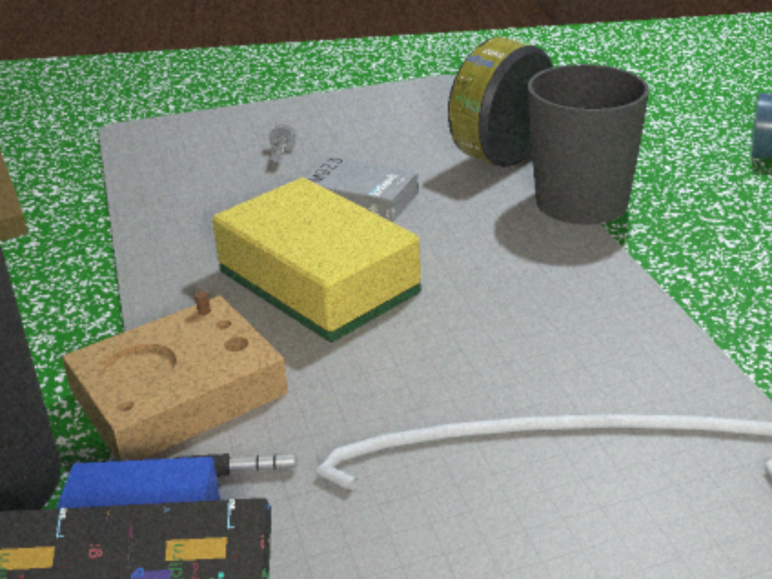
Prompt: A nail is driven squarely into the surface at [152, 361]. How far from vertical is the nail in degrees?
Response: 0 deg

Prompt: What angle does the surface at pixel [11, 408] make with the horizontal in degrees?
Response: 90 deg

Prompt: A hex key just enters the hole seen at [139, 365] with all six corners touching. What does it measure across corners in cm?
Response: 3.4 centimeters

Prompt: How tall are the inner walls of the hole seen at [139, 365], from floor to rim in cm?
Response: 0.4 centimeters

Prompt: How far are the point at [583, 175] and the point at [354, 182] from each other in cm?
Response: 14.7 centimeters

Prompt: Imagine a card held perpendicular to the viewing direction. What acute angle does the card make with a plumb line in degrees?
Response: 34 deg

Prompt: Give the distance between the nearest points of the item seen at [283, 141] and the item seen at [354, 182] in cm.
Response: 3.6 centimeters

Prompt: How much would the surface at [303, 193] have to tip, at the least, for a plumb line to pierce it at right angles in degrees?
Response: 0 deg

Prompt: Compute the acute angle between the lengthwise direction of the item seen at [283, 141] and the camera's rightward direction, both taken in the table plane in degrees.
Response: 87 deg

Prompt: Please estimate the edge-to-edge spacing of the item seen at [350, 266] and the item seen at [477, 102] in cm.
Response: 11.3 centimeters

